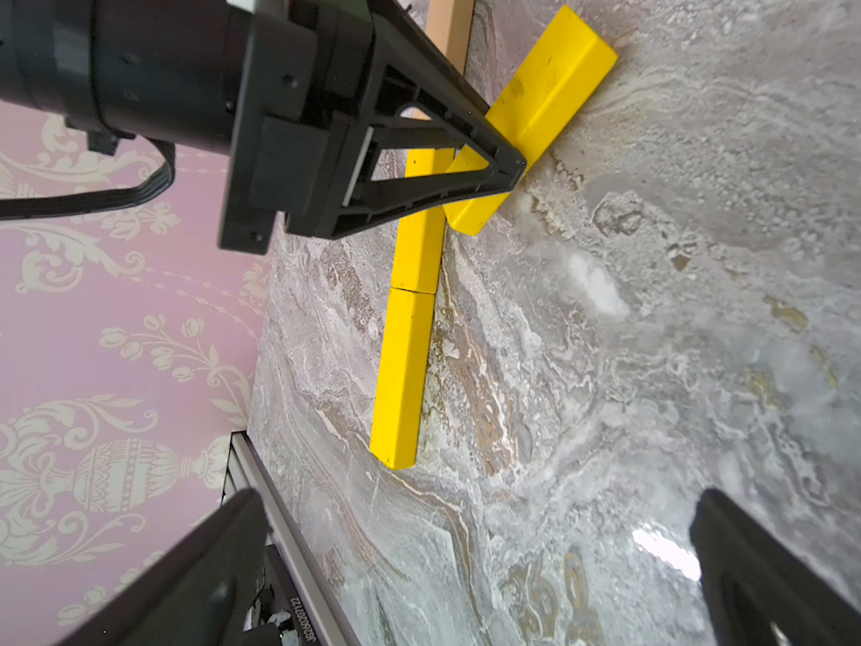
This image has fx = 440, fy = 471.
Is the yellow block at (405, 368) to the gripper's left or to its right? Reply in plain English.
To grasp the yellow block at (405, 368), the jaws have to slide left.
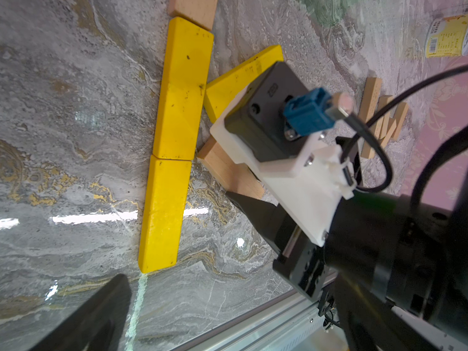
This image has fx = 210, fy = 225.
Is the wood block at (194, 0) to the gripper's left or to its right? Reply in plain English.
To grasp the wood block at (194, 0), the jaws have to slide left.
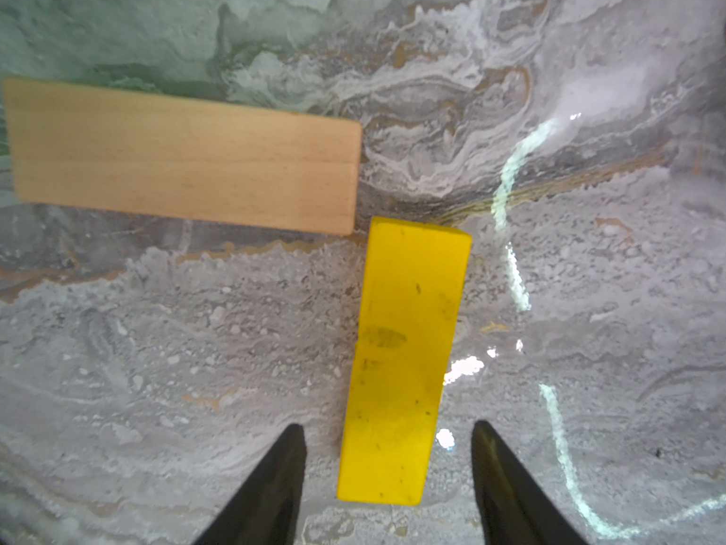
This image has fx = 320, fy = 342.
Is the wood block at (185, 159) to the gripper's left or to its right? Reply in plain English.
To grasp the wood block at (185, 159), the jaws have to slide left.
